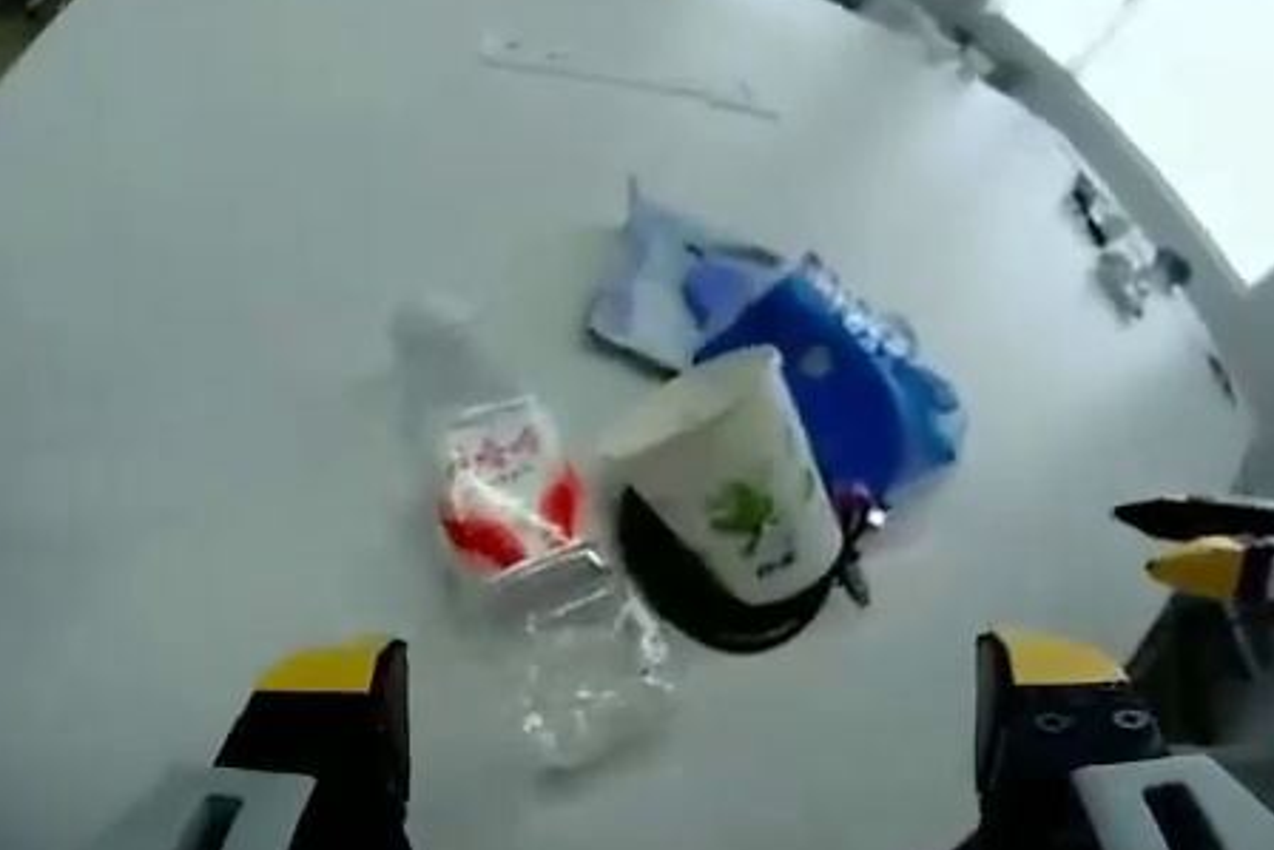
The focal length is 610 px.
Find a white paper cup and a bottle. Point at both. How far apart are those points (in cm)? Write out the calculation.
White paper cup: at (718, 456), depth ~ 19.5 cm
Bottle: at (490, 447), depth ~ 18.2 cm
Offset across the image ~ 7.1 cm
Depth offset = 19.5 - 18.2 = 1.3 cm
Total distance = sqrt(offset across the image**2 + depth offset**2) = sqrt(7.1**2 + 1.3**2) = 7.2 cm
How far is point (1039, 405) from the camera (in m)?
0.455
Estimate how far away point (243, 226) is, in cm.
24.3
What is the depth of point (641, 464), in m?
0.200
